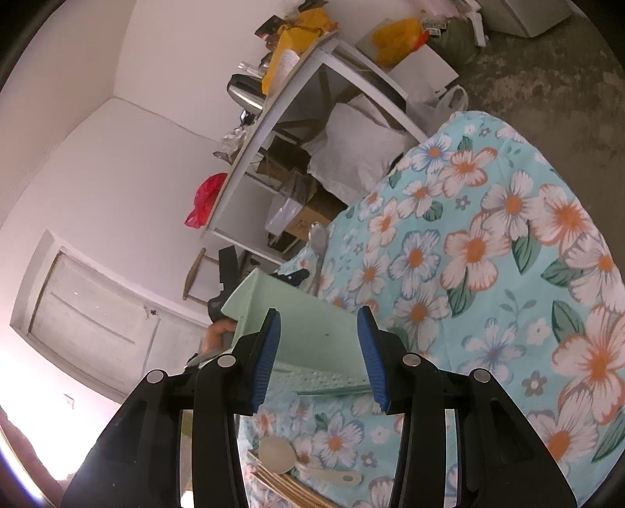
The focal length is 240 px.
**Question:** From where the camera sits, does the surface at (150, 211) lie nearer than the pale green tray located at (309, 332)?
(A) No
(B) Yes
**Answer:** (A) No

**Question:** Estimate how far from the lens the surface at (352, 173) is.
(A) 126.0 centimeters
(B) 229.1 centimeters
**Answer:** (A) 126.0 centimeters

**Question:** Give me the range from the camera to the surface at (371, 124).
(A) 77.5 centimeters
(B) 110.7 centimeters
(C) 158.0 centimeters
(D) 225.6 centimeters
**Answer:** (B) 110.7 centimeters

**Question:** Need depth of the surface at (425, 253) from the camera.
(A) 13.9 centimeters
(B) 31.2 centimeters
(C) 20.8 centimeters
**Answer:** (C) 20.8 centimeters

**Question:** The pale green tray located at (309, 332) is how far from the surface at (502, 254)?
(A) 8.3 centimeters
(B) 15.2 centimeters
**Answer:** (B) 15.2 centimeters

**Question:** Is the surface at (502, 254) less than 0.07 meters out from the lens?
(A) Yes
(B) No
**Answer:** (B) No

